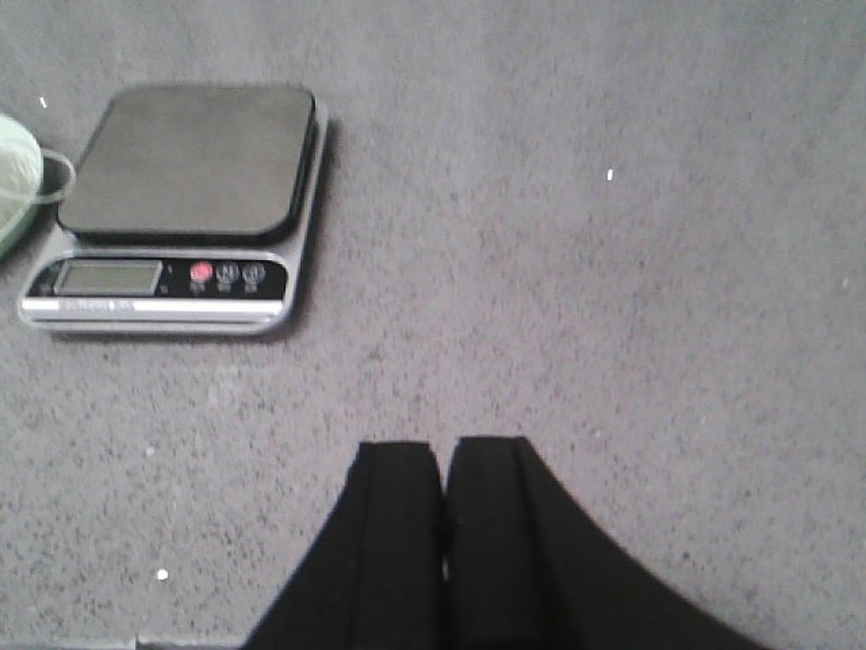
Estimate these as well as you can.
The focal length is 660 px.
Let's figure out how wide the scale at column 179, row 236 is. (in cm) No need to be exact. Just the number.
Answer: 14
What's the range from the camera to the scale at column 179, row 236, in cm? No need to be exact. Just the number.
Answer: 38
